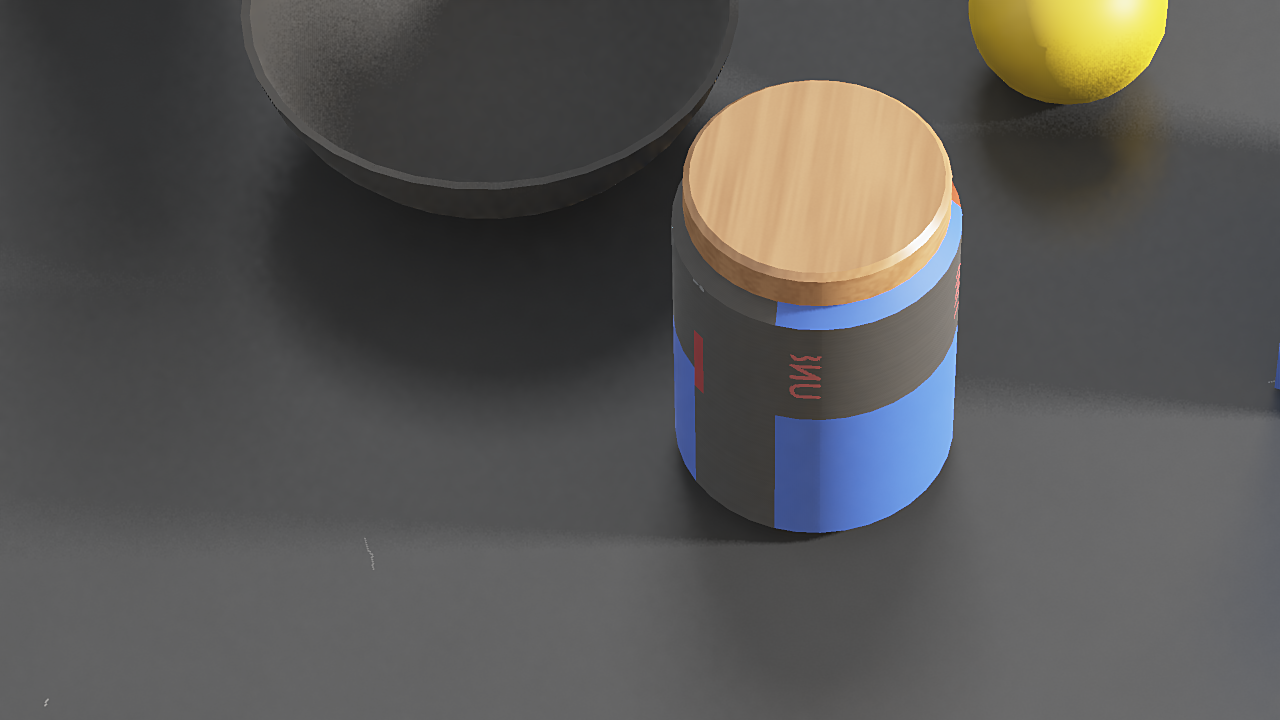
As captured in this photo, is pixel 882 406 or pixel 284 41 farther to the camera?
pixel 284 41

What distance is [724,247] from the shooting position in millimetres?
1611

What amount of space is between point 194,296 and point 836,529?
0.23 m

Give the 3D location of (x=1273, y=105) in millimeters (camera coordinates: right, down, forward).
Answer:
(214, -86, 1812)

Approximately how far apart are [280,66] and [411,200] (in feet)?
0.26

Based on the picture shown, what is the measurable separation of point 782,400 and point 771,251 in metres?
0.06

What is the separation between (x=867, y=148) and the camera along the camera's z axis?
163.5 cm

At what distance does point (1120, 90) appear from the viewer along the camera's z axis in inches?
71.57

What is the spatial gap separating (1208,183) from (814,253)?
0.754 ft

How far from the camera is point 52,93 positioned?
71.86 inches

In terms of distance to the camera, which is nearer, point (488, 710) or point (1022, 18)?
point (488, 710)

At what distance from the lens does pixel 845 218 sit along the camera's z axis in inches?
63.66

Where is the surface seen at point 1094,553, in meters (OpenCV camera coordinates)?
(0.143, 0.061, 1.692)

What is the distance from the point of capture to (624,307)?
1.76 m

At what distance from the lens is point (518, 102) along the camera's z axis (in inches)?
71.40

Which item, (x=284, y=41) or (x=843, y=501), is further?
(x=284, y=41)

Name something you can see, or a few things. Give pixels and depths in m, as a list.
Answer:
- bowl [488,92]: 1.817 m

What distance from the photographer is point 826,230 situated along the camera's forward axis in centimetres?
161.4
